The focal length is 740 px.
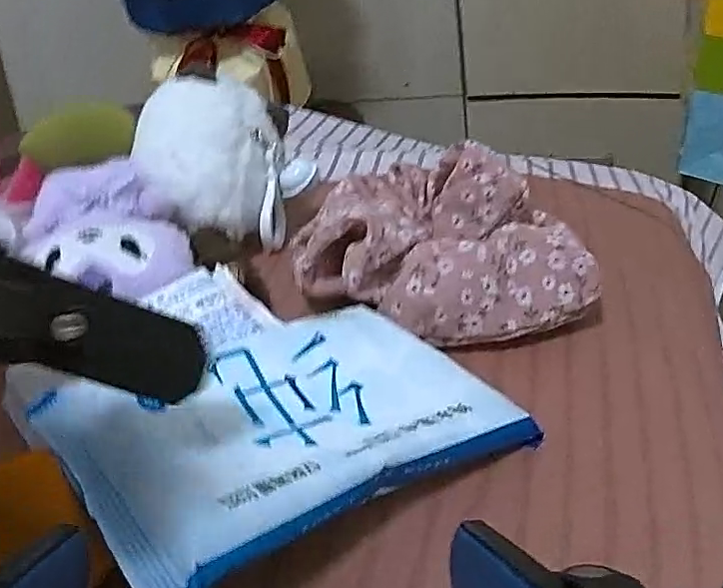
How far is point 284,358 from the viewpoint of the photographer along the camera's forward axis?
21.2 cm

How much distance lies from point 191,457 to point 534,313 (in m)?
0.14

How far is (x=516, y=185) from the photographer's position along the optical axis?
276 mm

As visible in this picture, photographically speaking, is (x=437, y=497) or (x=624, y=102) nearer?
(x=437, y=497)

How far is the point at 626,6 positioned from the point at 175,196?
2.948 feet

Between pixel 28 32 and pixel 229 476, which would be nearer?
pixel 229 476

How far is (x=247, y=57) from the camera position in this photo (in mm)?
847

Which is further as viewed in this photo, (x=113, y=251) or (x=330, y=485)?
(x=113, y=251)

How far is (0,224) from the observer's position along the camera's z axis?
284 millimetres

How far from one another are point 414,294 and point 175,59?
70.9 cm

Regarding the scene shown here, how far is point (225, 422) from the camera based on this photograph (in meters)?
0.18

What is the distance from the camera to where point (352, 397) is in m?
0.21

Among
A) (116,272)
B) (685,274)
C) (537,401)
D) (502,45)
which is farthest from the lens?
(502,45)

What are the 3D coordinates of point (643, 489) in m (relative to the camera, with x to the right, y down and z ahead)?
(0.085, 0.055, 0.204)

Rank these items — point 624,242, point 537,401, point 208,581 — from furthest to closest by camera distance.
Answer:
point 624,242
point 537,401
point 208,581

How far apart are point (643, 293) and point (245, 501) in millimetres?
207

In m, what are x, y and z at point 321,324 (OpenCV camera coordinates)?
(-0.012, 0.009, 0.228)

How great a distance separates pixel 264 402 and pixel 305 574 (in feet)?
0.15

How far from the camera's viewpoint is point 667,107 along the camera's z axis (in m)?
1.05

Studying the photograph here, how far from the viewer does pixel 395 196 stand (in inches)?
11.77

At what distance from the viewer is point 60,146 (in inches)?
12.62

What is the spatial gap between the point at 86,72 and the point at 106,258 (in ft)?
3.00

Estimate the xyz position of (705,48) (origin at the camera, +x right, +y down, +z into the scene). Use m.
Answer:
(0.319, -0.228, 0.606)
